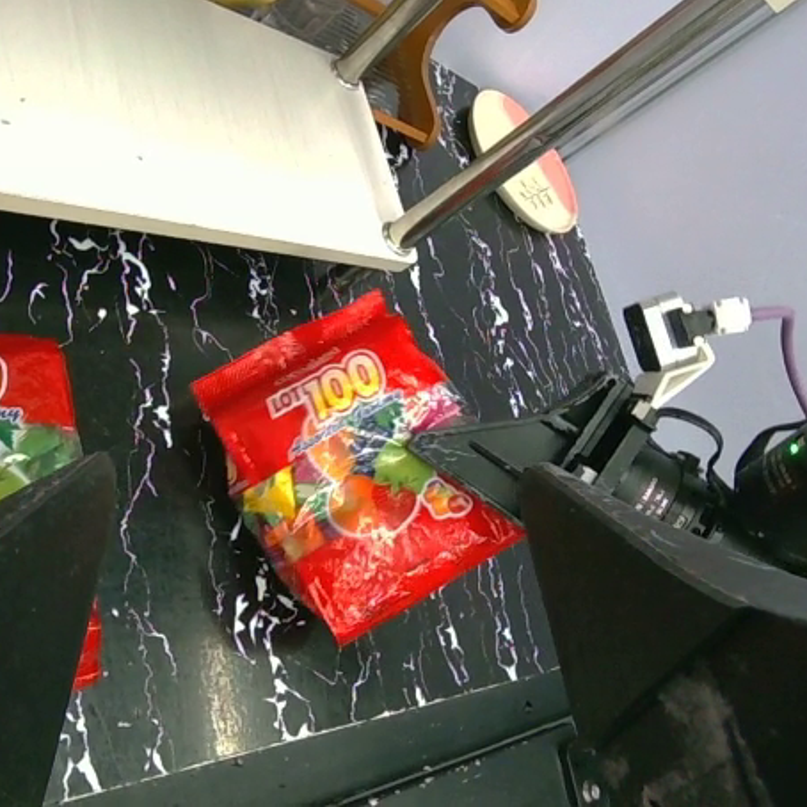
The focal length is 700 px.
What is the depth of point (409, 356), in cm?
41.7
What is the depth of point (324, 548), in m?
0.380
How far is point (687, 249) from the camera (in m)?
0.889
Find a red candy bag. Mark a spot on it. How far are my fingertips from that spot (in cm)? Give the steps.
Where the fingertips would meet: at (322, 477), depth ≈ 14.9 cm
Red candy bag: at (315, 415), depth ≈ 39.8 cm
Ahead = object depth - fingertip depth = 39.8 - 14.9 = 24.9 cm
Right of the fingertips ≈ -0.7 cm
Down from the fingertips ≈ -0.3 cm
Straight-line distance = √(ahead² + right² + down²) = √(24.9² + (-0.7)² + (-0.3)²) = 24.9 cm
